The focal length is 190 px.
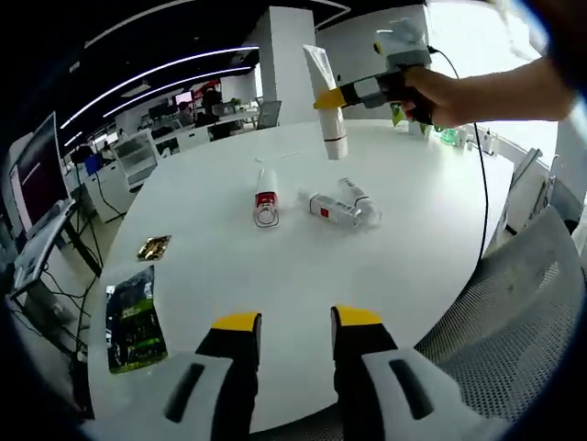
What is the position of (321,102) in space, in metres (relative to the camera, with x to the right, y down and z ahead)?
(0.034, -0.160, 0.226)

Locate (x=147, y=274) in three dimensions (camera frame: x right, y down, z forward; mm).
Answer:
(-236, 85, 230)

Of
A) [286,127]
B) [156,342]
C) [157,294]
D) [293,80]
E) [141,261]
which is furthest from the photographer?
[293,80]

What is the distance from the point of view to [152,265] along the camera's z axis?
0.24 meters

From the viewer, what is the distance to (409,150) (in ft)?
2.06

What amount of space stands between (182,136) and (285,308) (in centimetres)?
240.4

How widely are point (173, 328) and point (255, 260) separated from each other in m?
0.14

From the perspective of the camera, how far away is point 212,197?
41.1cm

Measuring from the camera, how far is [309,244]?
0.889ft

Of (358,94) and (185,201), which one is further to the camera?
(185,201)

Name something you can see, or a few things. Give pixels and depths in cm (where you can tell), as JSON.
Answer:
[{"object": "monitor", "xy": [31, 180]}, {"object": "red band", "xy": [267, 196]}, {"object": "small gold packet", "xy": [153, 245], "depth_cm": 28.5}, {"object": "grey mesh chair", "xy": [513, 303]}, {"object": "green packet", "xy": [132, 321]}, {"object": "round white table", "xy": [230, 266], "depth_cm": 24.6}]

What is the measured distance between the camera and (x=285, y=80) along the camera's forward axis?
2275 mm

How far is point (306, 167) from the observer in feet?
1.63

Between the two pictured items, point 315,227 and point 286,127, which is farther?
point 286,127

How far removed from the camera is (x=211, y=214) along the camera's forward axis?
0.35 metres

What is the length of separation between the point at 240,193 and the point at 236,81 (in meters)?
5.14

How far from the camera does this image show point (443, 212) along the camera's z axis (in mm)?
306

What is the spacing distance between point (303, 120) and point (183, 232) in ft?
9.56
